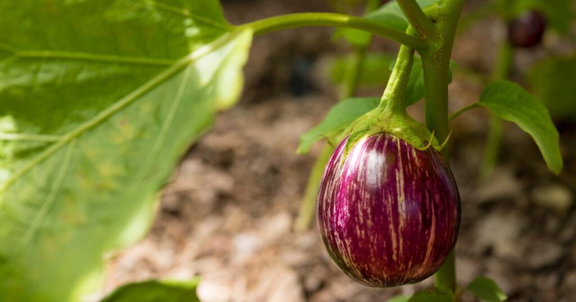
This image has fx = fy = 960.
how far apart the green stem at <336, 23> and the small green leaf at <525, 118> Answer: 11.3 cm
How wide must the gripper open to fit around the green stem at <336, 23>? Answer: 0.6 cm
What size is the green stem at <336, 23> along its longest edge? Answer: 8.7 cm
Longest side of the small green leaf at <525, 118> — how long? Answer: 5.6 cm
